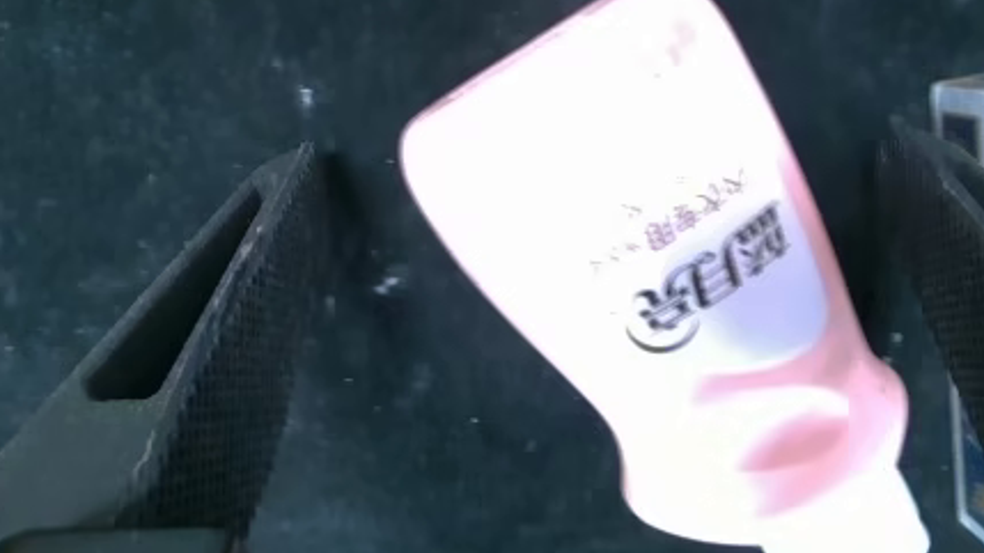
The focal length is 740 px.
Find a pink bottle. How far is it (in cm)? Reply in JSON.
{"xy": [604, 170], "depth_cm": 10.3}
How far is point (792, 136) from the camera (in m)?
0.14
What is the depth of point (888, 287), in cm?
14.3
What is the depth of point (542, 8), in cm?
12.6
